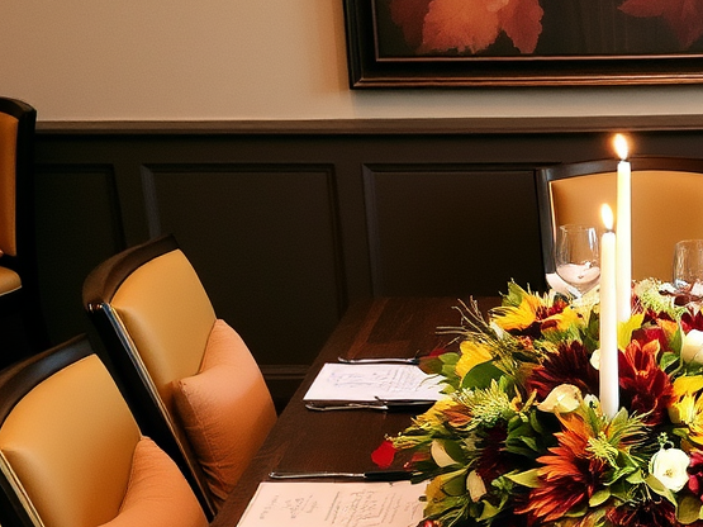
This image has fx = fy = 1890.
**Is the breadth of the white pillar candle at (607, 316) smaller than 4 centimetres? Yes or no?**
Yes

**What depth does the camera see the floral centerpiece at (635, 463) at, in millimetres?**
2066 millimetres

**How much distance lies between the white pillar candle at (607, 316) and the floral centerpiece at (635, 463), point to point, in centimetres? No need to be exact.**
16 centimetres

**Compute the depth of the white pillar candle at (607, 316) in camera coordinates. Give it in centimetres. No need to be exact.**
203 centimetres

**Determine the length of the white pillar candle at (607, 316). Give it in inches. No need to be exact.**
9 inches

